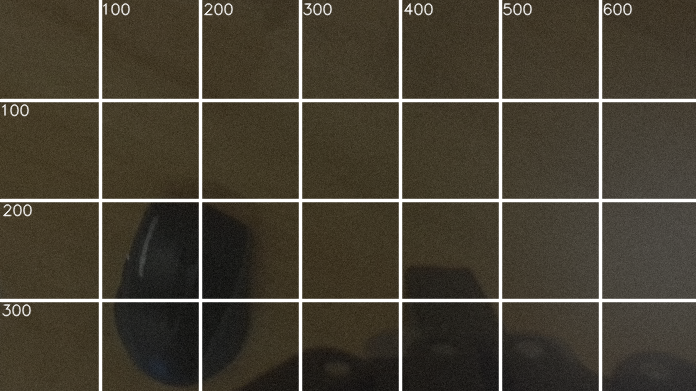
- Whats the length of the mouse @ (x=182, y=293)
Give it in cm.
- That's around 10.1 centimeters.
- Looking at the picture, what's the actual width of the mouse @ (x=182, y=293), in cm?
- 6.7 centimeters, roughly.
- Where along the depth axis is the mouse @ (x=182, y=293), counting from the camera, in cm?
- Roughly 37.8 centimeters.
